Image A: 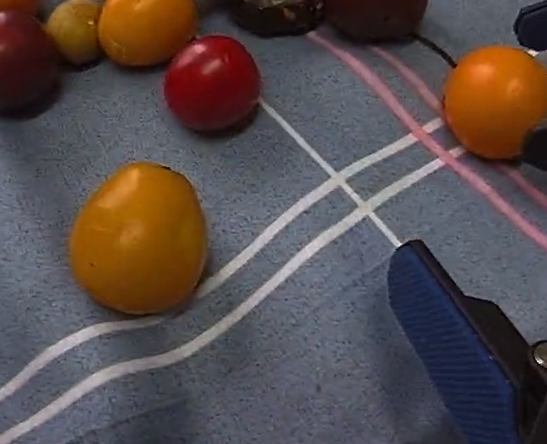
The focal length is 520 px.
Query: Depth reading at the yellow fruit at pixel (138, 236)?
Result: 125 millimetres
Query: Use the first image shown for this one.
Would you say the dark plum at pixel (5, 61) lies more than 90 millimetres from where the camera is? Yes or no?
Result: Yes
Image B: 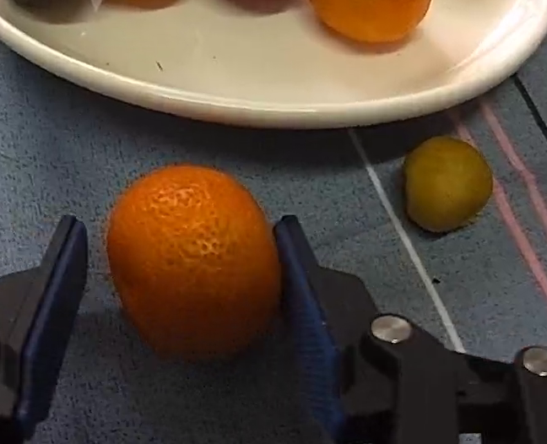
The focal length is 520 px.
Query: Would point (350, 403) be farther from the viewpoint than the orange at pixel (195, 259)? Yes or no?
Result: No
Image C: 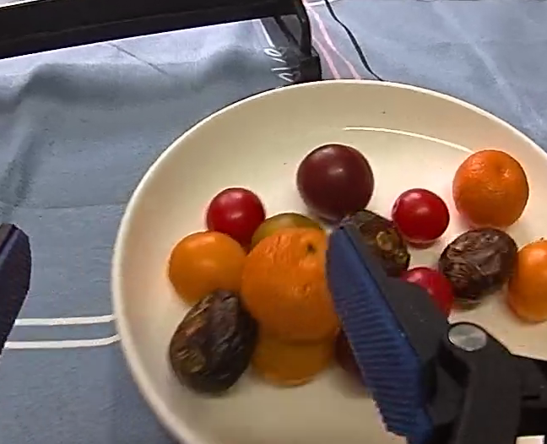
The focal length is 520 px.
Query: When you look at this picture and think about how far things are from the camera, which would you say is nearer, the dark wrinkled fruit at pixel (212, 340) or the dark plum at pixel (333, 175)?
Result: The dark wrinkled fruit
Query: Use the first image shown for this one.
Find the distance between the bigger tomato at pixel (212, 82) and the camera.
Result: 156 millimetres
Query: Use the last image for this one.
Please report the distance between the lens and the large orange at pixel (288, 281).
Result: 192 millimetres
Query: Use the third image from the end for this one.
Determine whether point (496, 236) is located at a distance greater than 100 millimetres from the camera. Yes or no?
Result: Yes
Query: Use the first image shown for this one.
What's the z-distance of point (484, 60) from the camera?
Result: 154 millimetres
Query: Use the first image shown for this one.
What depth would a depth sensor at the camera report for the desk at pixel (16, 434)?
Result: 124 millimetres
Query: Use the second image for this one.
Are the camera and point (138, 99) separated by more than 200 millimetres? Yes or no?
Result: No
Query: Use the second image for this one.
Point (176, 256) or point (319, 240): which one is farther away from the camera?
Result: Point (319, 240)
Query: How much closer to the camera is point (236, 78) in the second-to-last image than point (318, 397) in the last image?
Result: 68 millimetres
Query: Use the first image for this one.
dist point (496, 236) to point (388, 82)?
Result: 70 millimetres
